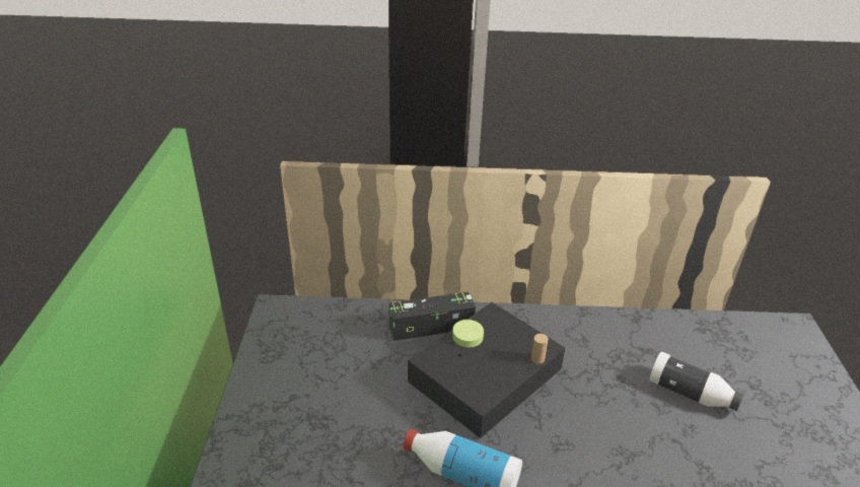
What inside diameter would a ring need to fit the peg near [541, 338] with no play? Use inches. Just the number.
0.9
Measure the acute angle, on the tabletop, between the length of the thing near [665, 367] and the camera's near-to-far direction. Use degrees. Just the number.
57
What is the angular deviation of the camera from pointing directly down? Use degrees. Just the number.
54
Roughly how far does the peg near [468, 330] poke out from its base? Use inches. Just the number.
0.6
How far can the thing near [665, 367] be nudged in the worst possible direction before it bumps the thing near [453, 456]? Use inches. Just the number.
11.6
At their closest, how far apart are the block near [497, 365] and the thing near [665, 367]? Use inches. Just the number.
5.6
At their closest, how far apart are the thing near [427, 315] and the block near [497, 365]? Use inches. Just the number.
0.3
